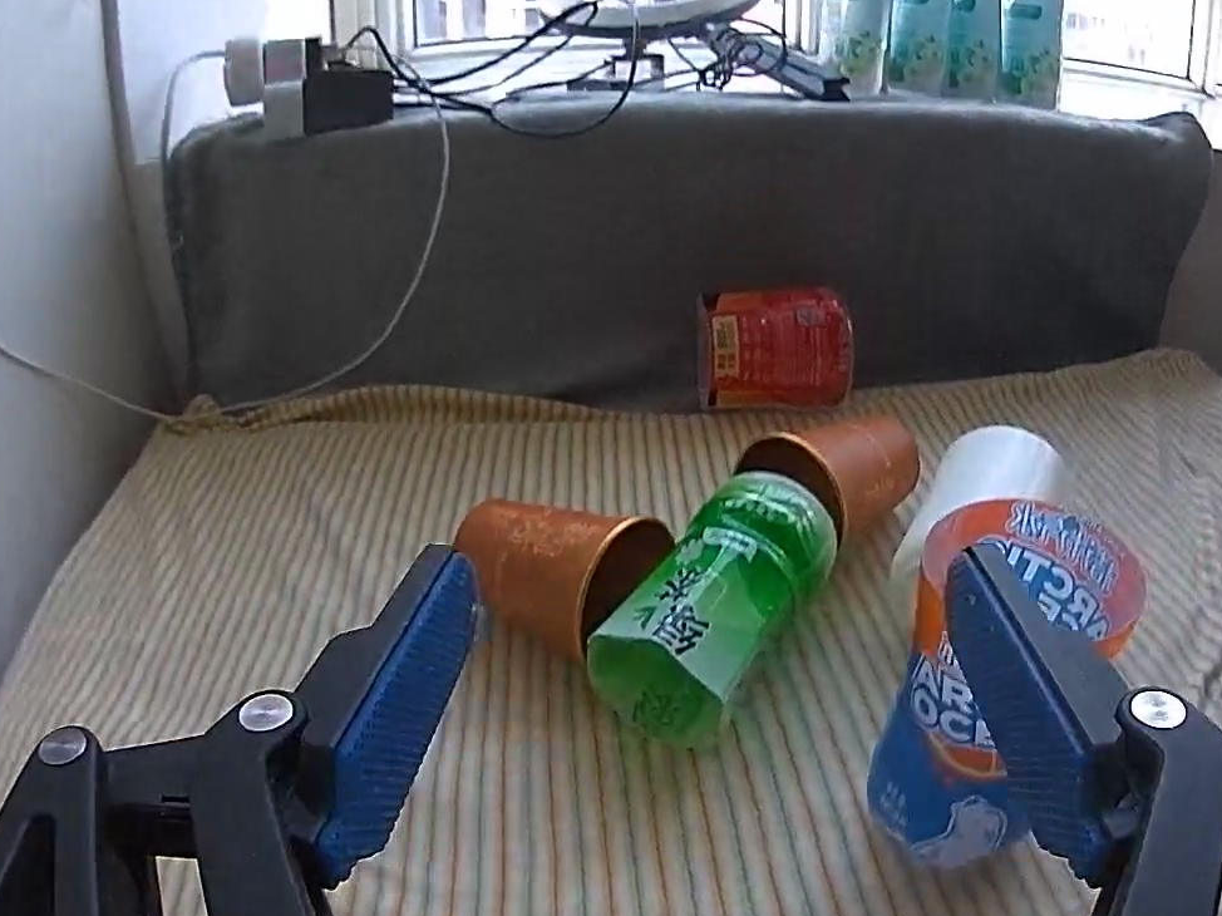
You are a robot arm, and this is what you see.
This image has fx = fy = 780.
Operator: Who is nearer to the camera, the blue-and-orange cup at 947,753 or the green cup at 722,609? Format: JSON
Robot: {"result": "blue-and-orange cup"}
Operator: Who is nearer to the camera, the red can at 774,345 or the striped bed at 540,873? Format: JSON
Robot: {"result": "striped bed"}
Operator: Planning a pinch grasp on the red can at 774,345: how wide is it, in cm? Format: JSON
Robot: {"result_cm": 10.0}
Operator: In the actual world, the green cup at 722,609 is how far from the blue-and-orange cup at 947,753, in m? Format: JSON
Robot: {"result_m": 0.108}
